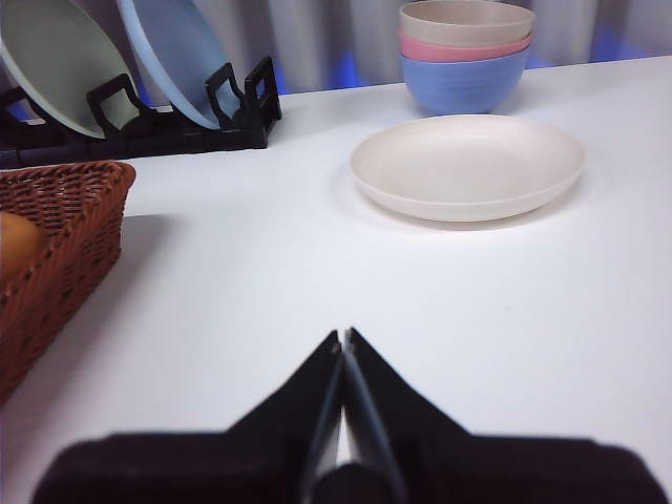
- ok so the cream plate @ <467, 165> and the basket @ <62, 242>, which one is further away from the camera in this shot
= cream plate
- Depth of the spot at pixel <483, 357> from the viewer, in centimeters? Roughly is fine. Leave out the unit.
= 26
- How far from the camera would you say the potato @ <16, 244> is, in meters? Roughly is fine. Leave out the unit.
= 0.29
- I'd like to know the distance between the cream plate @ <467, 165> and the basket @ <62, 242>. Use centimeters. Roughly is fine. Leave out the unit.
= 34
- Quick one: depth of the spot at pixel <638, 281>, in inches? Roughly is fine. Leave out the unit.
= 12
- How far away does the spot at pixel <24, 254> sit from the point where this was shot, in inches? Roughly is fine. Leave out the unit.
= 12
